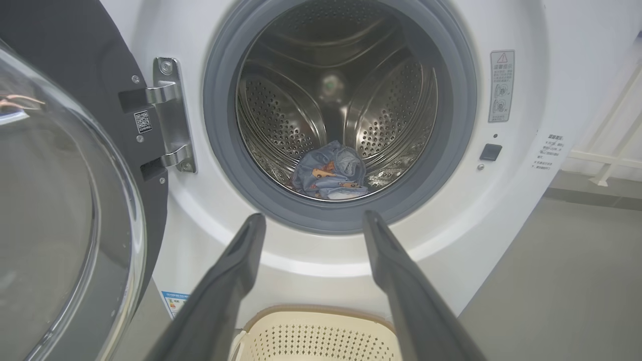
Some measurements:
**Which has the larger depth value, the washing machine door located at 101,60 or the spot at 556,200?**
The spot at 556,200 is deeper.

**Which of the spot at 135,147 and the spot at 136,263 is the camera farther from?**
The spot at 135,147 sits farther back.

**If I drew a straight line from the washing machine door located at 101,60 to the spot at 556,200, how long would it be?**
Approximately 158.3 cm.

**Depth estimate for the spot at 304,319, please.**
Approximately 42.9 cm.

**Depth check: which is nearer the camera, the spot at 460,308 or the spot at 569,35?**
The nearer one is the spot at 569,35.

